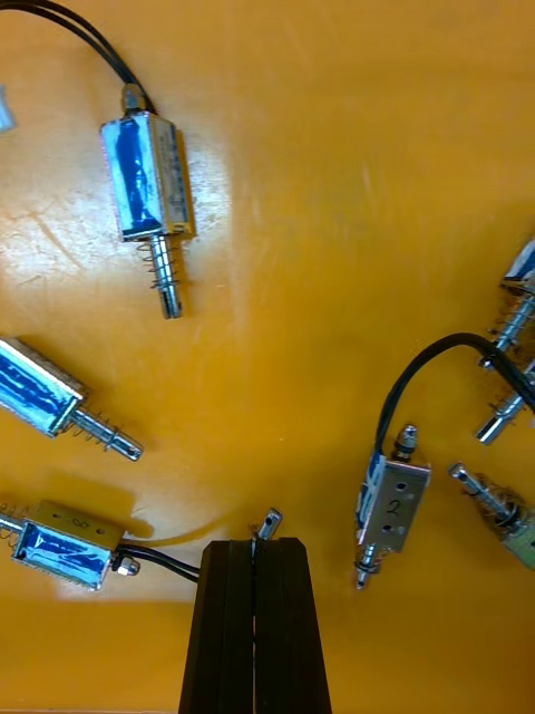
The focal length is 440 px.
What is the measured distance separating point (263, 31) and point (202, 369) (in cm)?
9.6

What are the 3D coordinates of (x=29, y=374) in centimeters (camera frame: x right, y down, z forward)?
(-6.5, 0.8, 12.4)

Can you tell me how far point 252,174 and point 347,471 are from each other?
96mm

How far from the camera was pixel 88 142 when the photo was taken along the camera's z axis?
0.407 ft

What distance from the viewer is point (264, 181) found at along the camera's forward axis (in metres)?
0.124

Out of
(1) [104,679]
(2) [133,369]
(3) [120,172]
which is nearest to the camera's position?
(3) [120,172]

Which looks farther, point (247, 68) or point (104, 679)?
point (104, 679)

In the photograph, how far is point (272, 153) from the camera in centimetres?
12.3

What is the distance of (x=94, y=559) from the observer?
5.38 inches

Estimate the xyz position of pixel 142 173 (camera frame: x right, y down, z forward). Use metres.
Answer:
(-0.029, -0.044, 0.111)

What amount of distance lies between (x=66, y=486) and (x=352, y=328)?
0.355ft

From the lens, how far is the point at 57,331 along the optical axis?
0.446 feet

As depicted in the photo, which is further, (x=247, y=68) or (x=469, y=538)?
(x=469, y=538)

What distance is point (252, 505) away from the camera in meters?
0.146

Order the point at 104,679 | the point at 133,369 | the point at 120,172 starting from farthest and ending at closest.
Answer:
the point at 104,679, the point at 133,369, the point at 120,172

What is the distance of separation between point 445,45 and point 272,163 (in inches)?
2.16

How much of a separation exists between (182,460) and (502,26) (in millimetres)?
154

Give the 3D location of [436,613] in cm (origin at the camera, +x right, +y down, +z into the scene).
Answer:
(6.3, 9.4, 15.3)

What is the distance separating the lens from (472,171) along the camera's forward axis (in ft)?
0.399

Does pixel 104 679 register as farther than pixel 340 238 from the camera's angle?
Yes

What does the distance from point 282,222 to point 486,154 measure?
59 millimetres

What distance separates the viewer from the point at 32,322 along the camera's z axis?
0.136 metres

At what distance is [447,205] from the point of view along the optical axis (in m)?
0.124
